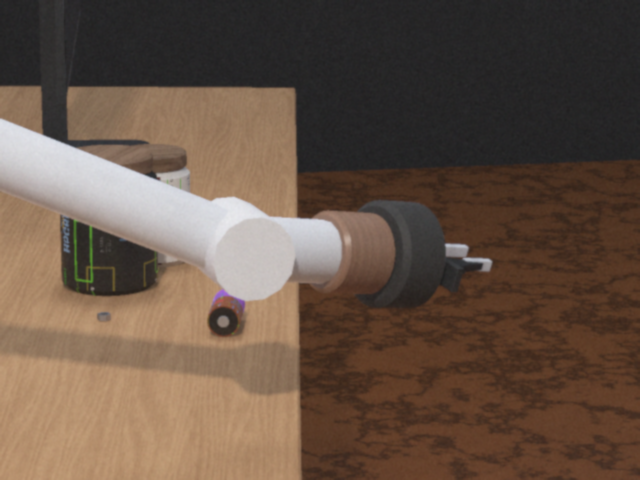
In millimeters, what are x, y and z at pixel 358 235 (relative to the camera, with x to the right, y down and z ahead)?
(26, -3, 1372)

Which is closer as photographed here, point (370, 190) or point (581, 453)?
point (581, 453)

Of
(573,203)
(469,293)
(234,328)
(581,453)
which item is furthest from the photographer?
(573,203)

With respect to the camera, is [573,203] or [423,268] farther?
[573,203]

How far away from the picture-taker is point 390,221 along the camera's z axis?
1398 millimetres

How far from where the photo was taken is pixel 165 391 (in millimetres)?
1442

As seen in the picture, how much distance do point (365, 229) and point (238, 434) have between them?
165 millimetres

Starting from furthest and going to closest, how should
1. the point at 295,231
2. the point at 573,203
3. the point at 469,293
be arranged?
the point at 573,203
the point at 469,293
the point at 295,231

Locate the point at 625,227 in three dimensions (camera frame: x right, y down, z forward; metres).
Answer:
(0.738, -0.030, 4.849)

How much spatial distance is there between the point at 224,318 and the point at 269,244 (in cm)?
26.0

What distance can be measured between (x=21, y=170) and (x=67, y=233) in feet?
1.29

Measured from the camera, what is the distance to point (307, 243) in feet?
4.43

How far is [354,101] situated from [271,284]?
13.441 feet

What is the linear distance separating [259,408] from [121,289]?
0.30 m

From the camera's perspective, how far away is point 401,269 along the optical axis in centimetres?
138.7

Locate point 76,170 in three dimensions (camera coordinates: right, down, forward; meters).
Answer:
(-0.157, -0.045, 1.297)

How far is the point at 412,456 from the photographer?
10.862ft

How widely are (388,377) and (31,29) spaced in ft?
6.14

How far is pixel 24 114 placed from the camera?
97.08 inches

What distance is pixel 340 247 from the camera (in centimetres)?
136.8

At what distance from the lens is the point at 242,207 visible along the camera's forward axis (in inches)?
52.61

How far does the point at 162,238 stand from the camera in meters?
1.31
